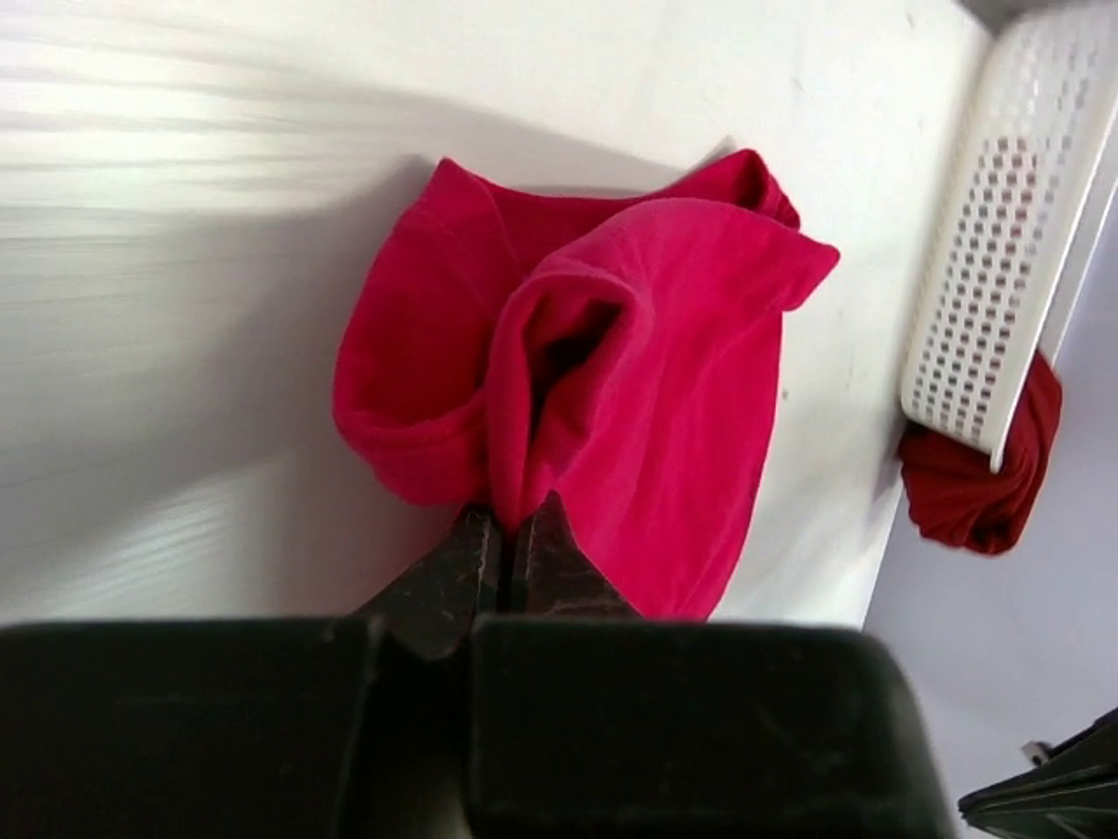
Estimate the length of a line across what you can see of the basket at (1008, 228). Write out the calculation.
Real size: about 8.9 cm
Edge pixels: (944, 202), (1073, 241)
Apparent size = sqrt((1073 - 944)^2 + (241 - 202)^2) = 135 px
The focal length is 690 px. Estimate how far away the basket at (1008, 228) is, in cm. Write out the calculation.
Distance = focal length * real size / apparent size = 690 * 8.9 / 135 = 45.5 cm
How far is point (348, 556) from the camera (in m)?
0.18
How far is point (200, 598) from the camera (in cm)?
15.0
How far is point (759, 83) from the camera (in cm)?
26.1
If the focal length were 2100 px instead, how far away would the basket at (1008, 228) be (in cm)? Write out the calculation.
Distance = focal length * real size / apparent size = 2100 * 8.9 / 135 = 138.4 cm
